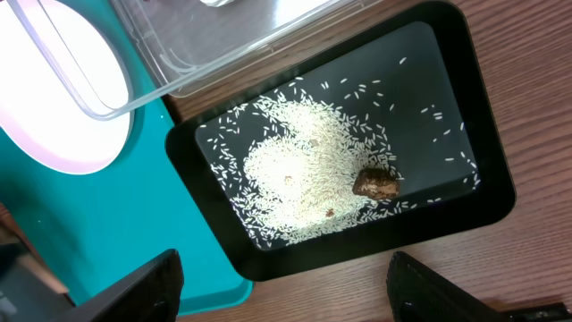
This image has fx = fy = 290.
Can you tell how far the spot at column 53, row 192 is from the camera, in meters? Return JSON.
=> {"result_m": 0.388}
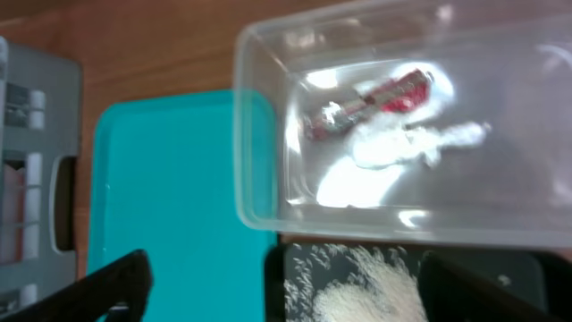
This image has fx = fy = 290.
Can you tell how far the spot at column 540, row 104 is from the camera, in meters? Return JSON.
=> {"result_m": 0.269}
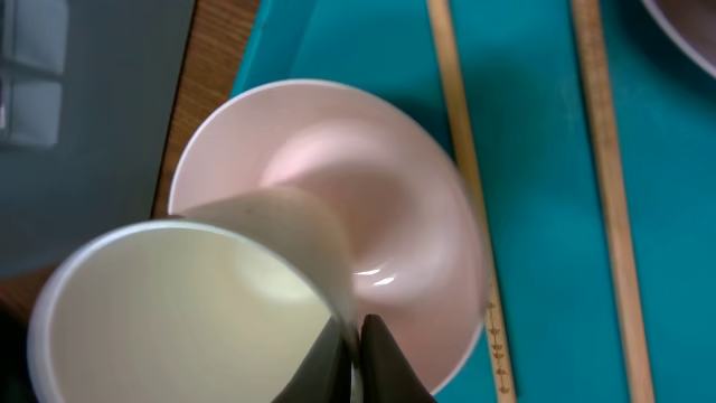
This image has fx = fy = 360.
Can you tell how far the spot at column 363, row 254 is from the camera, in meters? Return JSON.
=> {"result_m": 0.160}
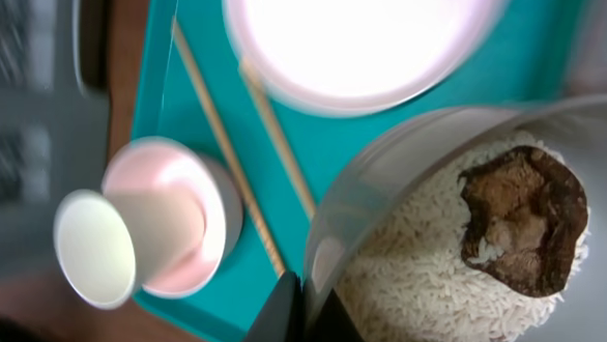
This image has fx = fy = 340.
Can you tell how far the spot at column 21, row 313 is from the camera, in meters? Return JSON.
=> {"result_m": 0.378}
